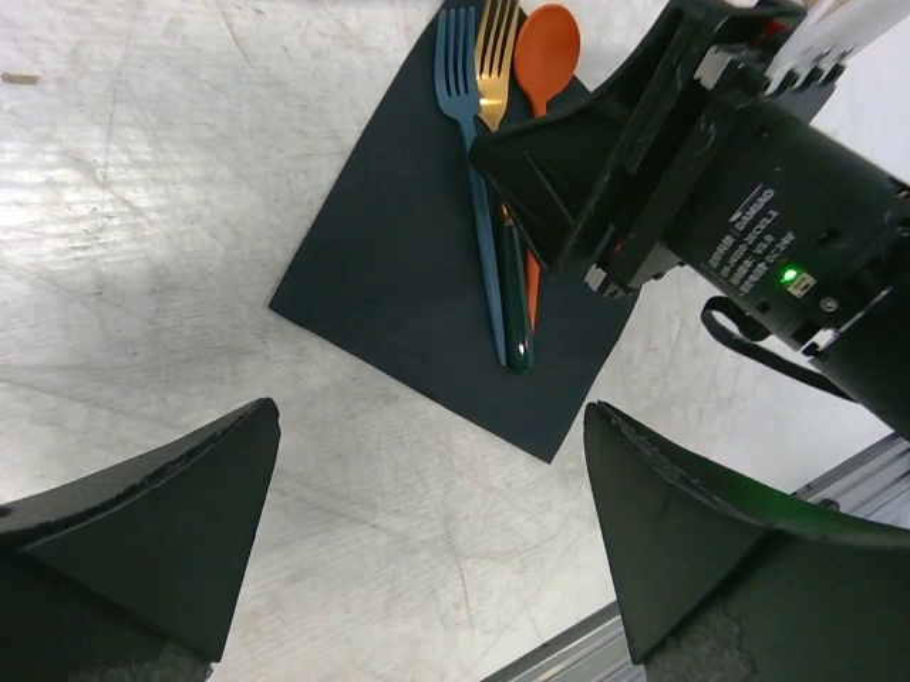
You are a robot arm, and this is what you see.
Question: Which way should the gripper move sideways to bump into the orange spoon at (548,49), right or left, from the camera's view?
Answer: Right

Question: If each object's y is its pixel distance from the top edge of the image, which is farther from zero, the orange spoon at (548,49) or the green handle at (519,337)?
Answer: The green handle

